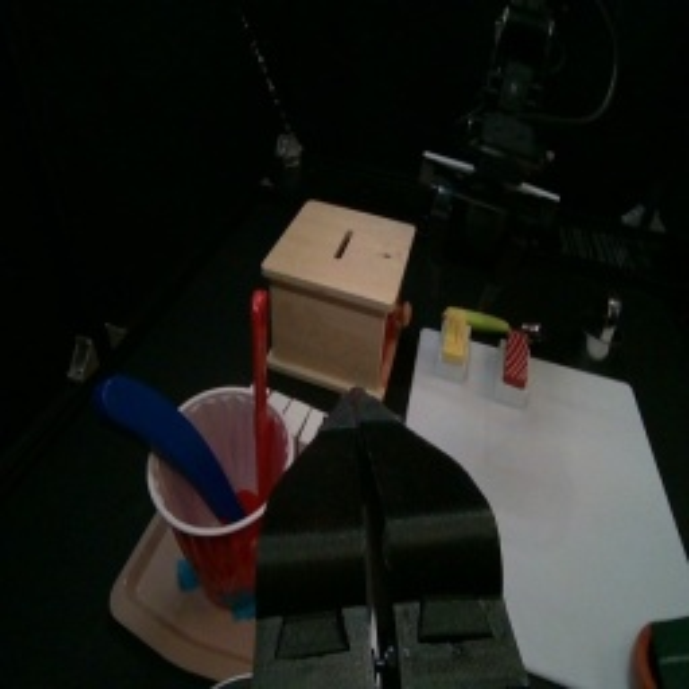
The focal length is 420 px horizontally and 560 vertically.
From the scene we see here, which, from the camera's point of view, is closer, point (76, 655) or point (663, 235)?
point (76, 655)

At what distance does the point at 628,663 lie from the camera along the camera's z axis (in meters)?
0.32

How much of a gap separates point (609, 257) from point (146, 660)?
761 millimetres

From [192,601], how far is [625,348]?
561 mm

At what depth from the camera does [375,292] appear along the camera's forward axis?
1.367 feet

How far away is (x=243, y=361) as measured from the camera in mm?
501

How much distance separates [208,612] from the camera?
0.32m

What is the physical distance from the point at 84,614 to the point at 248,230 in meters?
0.48

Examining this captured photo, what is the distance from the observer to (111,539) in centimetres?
35.5

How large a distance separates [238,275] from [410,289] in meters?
0.25

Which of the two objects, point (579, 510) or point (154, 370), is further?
point (154, 370)

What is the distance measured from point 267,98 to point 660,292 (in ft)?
2.31

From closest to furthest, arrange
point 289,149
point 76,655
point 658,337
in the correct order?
point 76,655 → point 658,337 → point 289,149

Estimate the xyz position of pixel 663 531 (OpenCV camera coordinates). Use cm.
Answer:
(29.4, 12.8, 38.7)

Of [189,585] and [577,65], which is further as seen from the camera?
[577,65]

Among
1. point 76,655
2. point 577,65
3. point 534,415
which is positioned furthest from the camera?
point 577,65

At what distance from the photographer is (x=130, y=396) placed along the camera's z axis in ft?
0.83

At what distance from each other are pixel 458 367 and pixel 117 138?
426 millimetres

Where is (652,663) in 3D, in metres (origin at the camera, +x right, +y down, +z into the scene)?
(0.213, 0.164, 0.290)

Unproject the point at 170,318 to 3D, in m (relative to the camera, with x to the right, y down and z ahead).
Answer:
(-0.225, -0.028, 0.542)

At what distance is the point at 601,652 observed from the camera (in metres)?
0.32

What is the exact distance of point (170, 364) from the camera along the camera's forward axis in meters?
0.49

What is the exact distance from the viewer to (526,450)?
437mm
